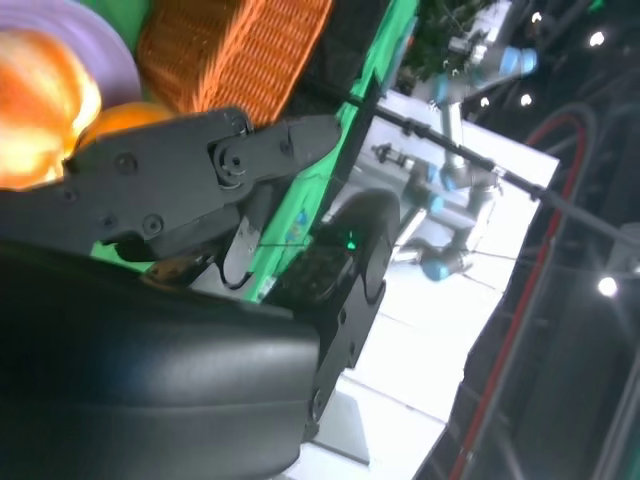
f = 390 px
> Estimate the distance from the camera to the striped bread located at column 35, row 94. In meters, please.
Around 0.21 meters.
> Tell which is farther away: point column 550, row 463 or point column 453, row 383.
Point column 550, row 463 is more distant.
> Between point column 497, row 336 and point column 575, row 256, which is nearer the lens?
It looks like point column 575, row 256 is nearer.
